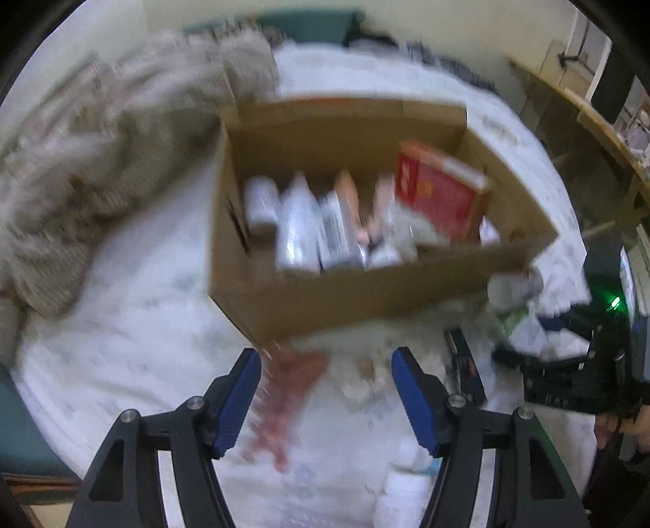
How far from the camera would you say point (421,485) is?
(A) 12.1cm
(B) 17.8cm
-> (A) 12.1cm
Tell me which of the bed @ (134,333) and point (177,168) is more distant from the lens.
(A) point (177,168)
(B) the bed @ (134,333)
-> (A) point (177,168)
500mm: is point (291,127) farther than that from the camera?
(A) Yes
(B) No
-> (B) No
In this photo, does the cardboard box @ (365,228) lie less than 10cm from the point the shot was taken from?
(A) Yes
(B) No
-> (B) No
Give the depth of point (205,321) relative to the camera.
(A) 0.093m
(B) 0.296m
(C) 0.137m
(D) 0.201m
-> (D) 0.201m
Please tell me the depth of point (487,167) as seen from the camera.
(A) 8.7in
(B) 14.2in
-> (A) 8.7in
